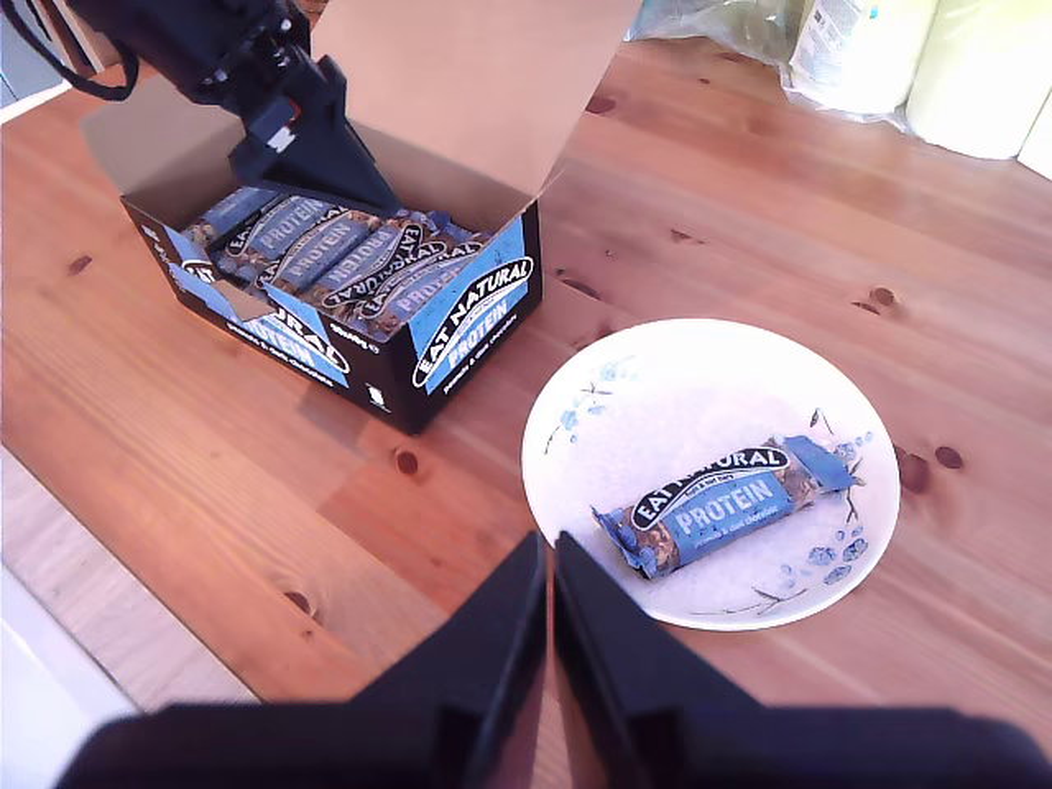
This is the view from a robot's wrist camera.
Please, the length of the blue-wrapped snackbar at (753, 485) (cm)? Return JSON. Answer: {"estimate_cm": 13.3}
